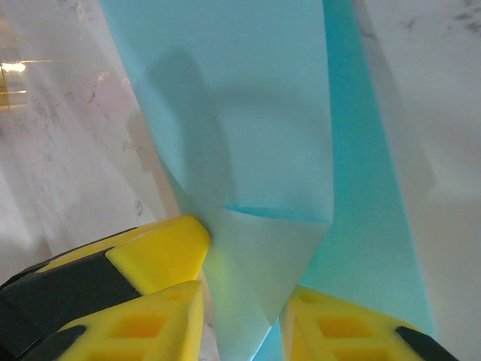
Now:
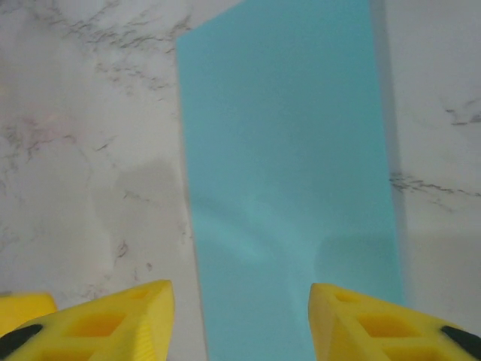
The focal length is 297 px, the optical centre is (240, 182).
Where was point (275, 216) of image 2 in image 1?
[269, 141]
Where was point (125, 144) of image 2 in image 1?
[106, 86]
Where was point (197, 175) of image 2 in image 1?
[173, 104]
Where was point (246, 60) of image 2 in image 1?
out of view
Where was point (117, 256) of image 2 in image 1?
[137, 214]
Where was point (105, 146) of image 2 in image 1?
[93, 94]
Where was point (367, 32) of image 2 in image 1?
out of view
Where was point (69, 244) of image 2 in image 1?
[104, 206]
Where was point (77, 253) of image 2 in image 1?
[111, 214]
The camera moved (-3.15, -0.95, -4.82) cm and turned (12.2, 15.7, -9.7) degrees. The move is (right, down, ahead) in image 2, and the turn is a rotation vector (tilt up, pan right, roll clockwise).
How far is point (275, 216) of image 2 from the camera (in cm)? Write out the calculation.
Match in image 1: (269, 141)
Lens distortion: small
Without the rotation = (269, 141) rotated by (-12.2, -15.7, 9.7) degrees = (188, 203)
Disparity in x = 188 - 275 = -87 px
Pixels from centre = 188 - 240 = -52 px
Depth = (focal length * move right - pixels from centre * move ahead) / disparity = (297 * (-3.15) - (-52) * (-4.82)) / (-87) = (-935.55 - 250.64) / (-87) = -1186.19 / (-87) = 13.6 cm
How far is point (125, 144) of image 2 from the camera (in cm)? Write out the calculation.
Match in image 1: (106, 86)
Lens distortion: small
Without the rotation = (106, 86) rotated by (-12.2, -15.7, 9.7) degrees = (20, 112)
Disparity in x = 20 - 125 = -105 px
Pixels from centre = 20 - 240 = -220 px
Depth = (focal length * move right - pixels from centre * move ahead) / disparity = (297 * (-3.15) - (-220) * (-4.82)) / (-105) = (-935.55 - 1060.4) / (-105) = -1995.95 / (-105) = 19.0 cm
